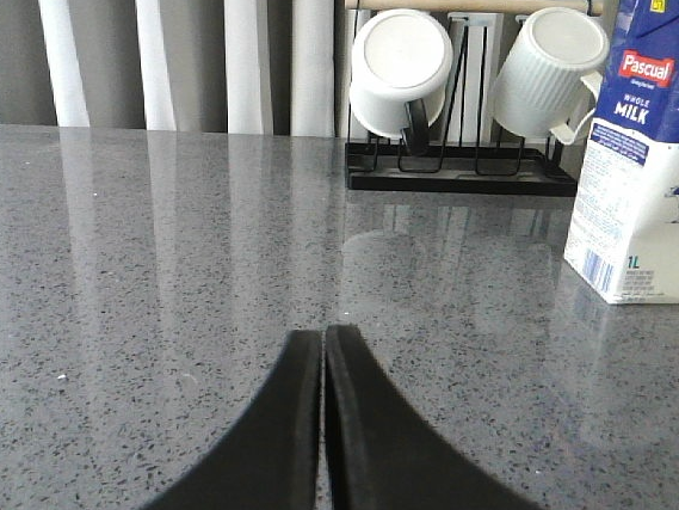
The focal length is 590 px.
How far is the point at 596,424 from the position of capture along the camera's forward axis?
0.281m

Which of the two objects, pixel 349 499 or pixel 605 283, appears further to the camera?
pixel 605 283

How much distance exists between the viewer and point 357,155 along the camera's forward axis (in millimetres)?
653

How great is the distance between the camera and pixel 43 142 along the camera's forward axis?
2.223 ft

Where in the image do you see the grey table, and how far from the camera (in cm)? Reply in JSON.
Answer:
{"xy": [133, 317], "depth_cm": 35.1}

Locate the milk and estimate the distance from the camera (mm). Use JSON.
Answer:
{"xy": [652, 137], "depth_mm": 337}

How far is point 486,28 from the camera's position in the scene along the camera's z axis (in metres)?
0.515

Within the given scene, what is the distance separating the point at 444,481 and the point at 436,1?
1.813 ft

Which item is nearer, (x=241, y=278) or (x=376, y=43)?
(x=241, y=278)

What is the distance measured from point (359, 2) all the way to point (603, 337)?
0.371 m

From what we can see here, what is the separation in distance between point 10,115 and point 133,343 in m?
0.585

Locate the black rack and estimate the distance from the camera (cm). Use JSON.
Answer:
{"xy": [461, 173], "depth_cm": 61.0}

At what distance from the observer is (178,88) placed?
0.732 m

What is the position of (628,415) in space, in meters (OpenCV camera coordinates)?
(0.137, 0.075, 0.288)

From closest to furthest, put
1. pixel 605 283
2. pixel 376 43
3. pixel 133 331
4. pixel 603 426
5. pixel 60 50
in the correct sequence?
pixel 603 426, pixel 133 331, pixel 605 283, pixel 376 43, pixel 60 50

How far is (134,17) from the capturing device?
736mm

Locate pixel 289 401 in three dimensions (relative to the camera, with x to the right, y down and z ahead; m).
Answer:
(-0.007, 0.021, 0.086)

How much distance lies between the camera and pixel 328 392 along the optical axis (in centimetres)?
9.6

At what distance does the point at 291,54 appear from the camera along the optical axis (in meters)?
0.729

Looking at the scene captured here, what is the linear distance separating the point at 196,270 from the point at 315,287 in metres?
0.085
